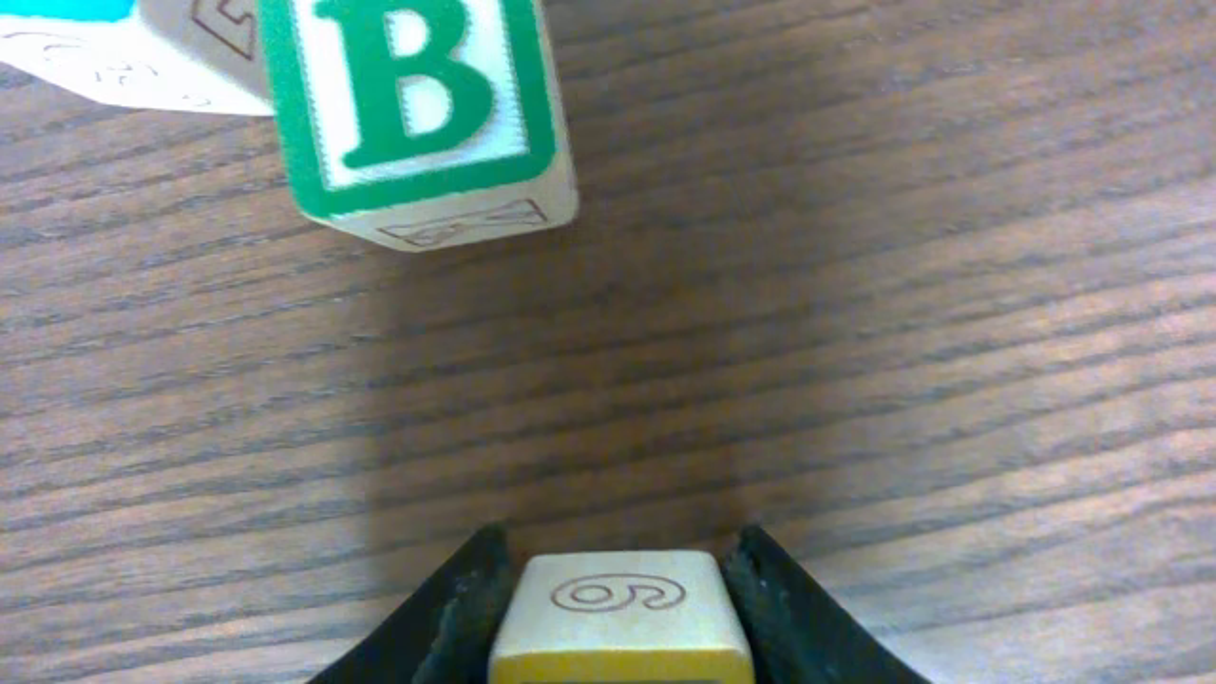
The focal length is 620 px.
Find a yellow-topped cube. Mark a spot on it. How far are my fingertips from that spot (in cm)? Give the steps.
Where the fingertips would meet: pixel (606, 560), depth ~ 9.5 cm
Yellow-topped cube: pixel (622, 618), depth ~ 7.2 cm
Ahead = object depth - fingertip depth = 7.2 - 9.5 = -2.3 cm
Right of the fingertips ~ 0.2 cm
Down from the fingertips ~ -0.1 cm
Total distance = sqrt(ahead**2 + right**2 + down**2) = sqrt((-2.3)**2 + 0.2**2 + (-0.1)**2) = 2.3 cm
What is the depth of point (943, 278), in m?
0.096
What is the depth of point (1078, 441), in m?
0.097
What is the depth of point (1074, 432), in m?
0.097
